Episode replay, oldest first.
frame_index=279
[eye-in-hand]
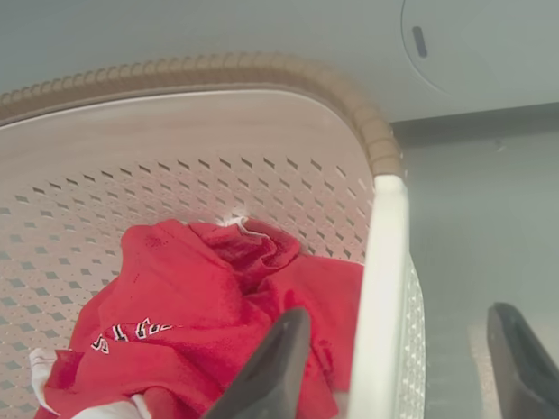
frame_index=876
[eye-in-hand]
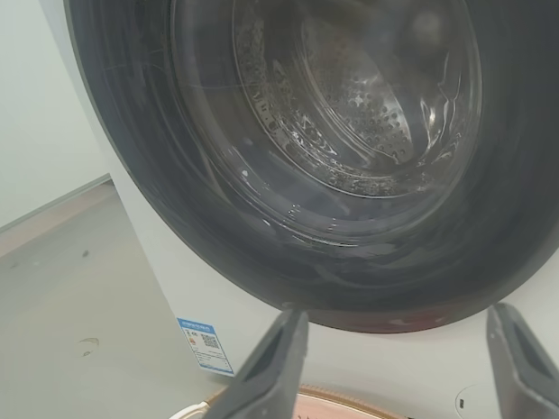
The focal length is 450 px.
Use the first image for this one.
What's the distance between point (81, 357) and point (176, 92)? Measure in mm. ~170 mm
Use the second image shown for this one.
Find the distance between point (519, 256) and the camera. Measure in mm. ~310 mm
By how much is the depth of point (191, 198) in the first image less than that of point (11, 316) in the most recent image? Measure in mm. 612 mm
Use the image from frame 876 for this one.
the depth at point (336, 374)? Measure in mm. ~539 mm
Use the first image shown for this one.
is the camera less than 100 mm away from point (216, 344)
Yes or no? no
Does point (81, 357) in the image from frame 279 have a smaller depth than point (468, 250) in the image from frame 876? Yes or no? yes
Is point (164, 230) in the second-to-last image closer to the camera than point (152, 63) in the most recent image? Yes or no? yes
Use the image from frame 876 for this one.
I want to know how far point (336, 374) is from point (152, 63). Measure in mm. ~384 mm
